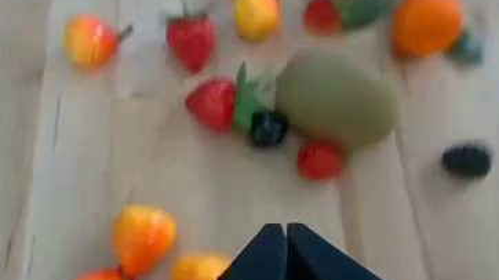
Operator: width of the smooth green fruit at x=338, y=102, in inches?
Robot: about 2 in
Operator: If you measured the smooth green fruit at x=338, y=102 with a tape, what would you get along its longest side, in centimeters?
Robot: about 7 cm
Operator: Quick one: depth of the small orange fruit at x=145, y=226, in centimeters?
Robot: about 22 cm
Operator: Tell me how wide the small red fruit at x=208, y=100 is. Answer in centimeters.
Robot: about 3 cm
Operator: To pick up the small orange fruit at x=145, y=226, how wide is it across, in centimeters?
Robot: about 3 cm
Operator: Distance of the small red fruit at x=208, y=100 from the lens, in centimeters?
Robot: about 26 cm
